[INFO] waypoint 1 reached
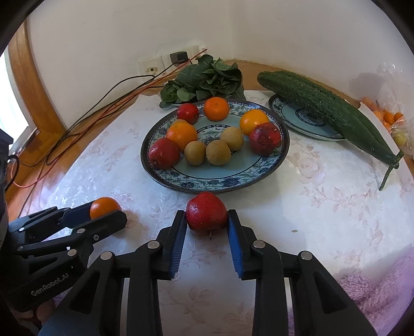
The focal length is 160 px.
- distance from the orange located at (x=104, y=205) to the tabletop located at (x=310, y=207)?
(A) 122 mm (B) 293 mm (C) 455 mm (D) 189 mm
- D
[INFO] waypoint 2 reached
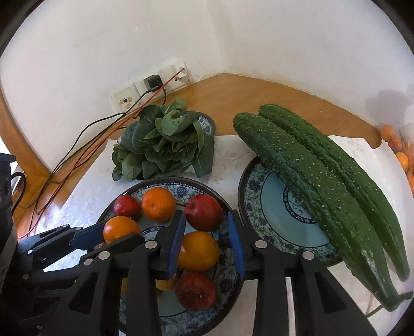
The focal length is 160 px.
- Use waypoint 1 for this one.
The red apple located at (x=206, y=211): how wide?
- 29 mm
